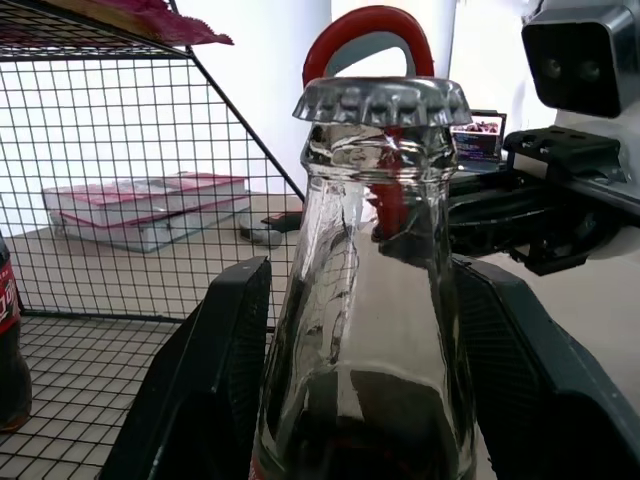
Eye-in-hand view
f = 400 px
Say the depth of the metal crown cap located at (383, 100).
0.068 metres
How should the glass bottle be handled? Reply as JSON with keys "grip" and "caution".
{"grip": "hold it firmly but gently around the body and keep it upright", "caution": "avoid squeezing too hard or knocking it, as glass can break"}
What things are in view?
There is a capped glass bottle in a black gripper, a black wire rack, a dark bottle with a red label, some red and white packs, a screen and another robot arm.
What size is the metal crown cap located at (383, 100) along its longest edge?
0.032 metres
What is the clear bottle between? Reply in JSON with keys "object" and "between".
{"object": "clear bottle", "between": "black gripper jaws"}
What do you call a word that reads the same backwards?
A palindrome
